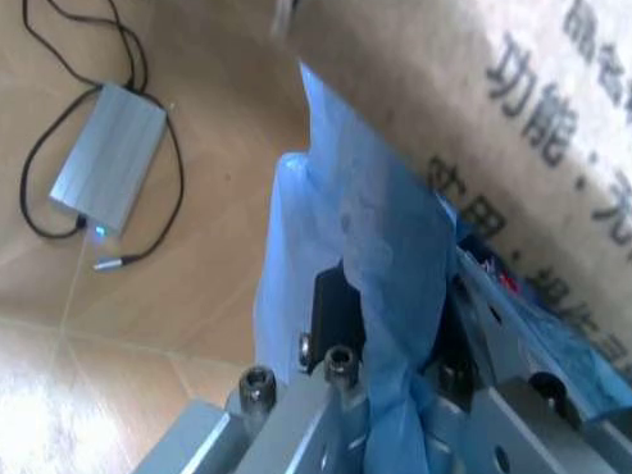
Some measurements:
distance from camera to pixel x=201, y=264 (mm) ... 942
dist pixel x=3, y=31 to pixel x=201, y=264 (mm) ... 576
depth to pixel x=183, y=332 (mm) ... 884
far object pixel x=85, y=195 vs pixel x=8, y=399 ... pixel x=85, y=195
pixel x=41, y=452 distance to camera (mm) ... 740
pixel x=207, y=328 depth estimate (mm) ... 901
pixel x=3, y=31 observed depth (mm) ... 961
